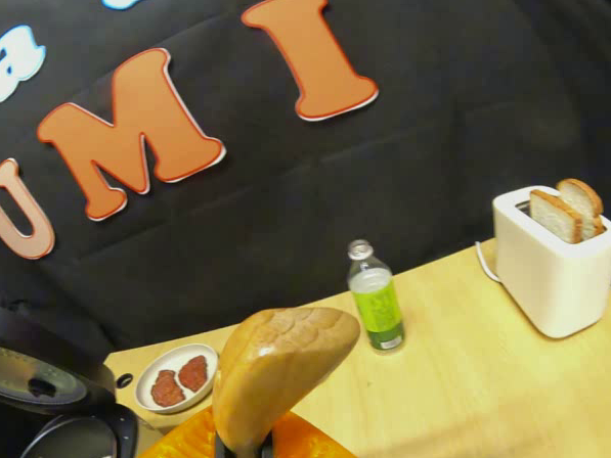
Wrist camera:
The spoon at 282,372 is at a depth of 81 mm.
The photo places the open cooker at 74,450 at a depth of 259 mm.
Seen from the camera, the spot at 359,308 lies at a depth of 452 mm.
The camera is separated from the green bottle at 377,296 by 421 mm.
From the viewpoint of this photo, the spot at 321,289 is 723 mm away.
